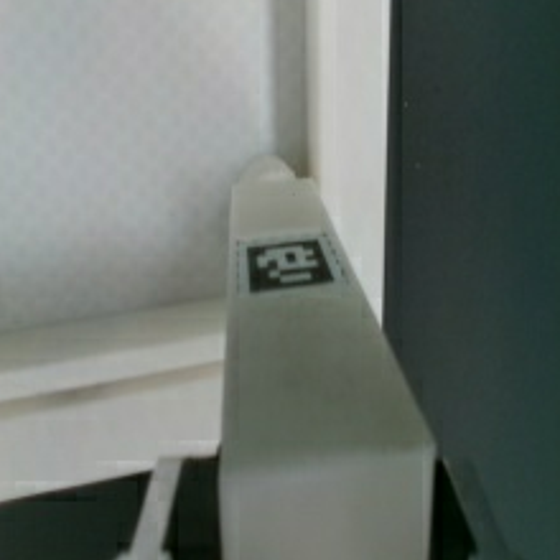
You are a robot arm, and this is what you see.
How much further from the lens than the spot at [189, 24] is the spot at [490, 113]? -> 3.0 cm.
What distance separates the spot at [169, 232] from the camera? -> 17.7 cm.
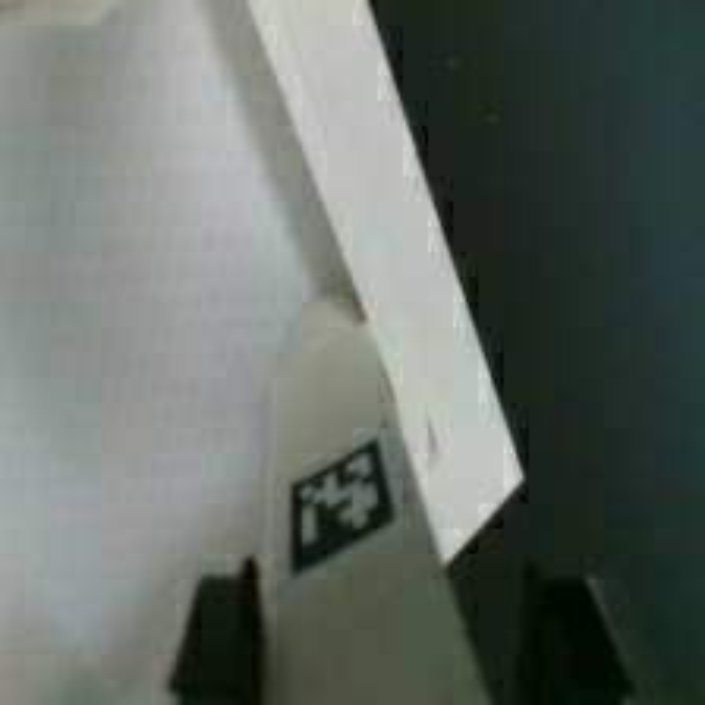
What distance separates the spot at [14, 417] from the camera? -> 17.6 cm.
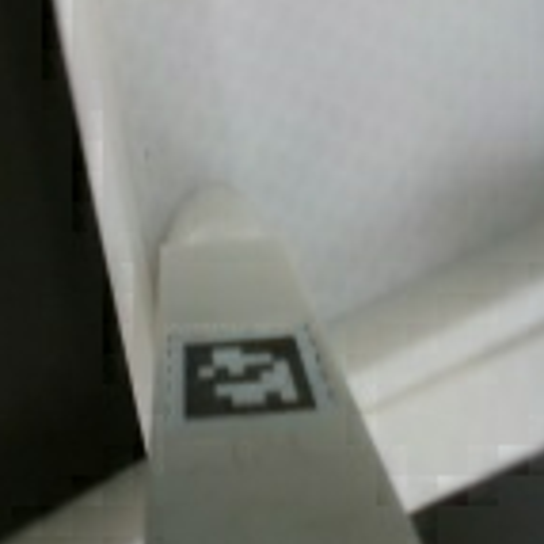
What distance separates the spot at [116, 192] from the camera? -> 15.0 cm.
